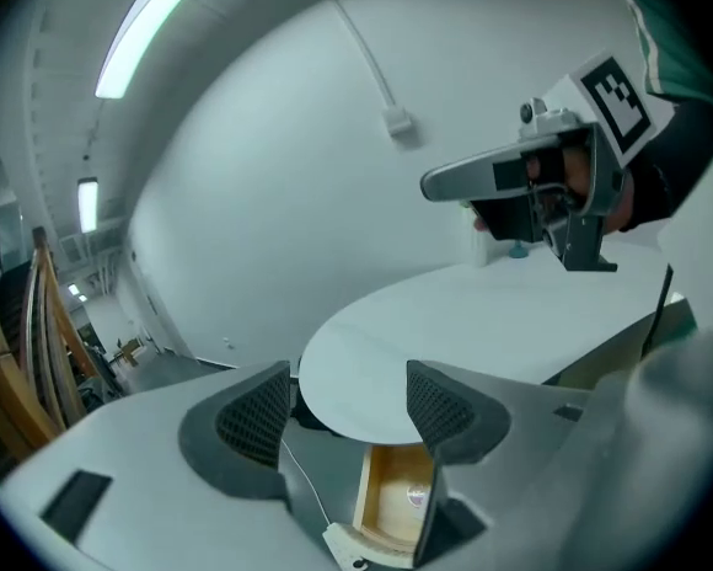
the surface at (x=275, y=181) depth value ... 75.5cm
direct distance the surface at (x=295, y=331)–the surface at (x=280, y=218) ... 68.6cm
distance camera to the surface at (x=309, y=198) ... 75.3cm
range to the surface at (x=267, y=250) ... 92.9cm
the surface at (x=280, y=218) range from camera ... 82.9cm
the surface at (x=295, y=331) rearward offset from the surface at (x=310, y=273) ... 20.9cm
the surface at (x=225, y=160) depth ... 76.8cm
